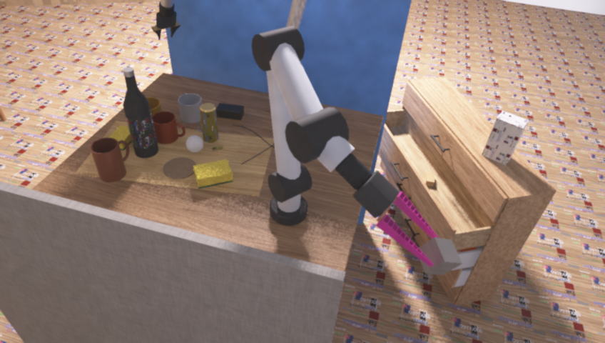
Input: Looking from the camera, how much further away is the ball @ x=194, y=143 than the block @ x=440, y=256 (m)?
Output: 0.64 m
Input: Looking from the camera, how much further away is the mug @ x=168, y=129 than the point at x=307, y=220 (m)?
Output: 0.20 m
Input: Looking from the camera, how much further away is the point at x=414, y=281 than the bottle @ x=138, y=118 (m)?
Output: 0.66 m
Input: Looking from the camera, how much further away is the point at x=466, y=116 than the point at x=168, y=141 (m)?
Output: 0.36 m
